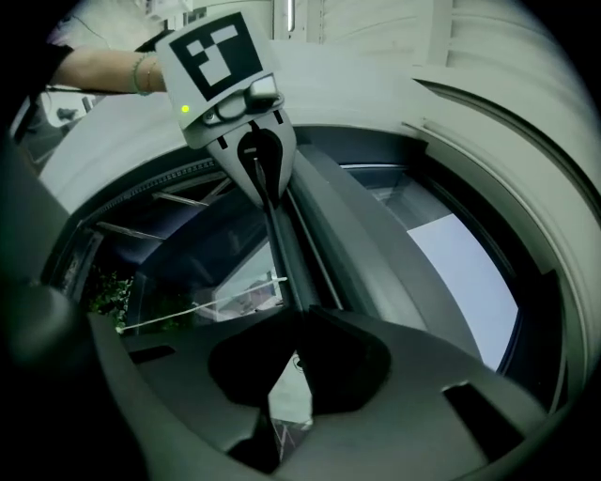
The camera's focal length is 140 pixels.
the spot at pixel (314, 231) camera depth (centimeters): 13.7
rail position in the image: (291, 253)
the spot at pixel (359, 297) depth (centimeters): 10.2
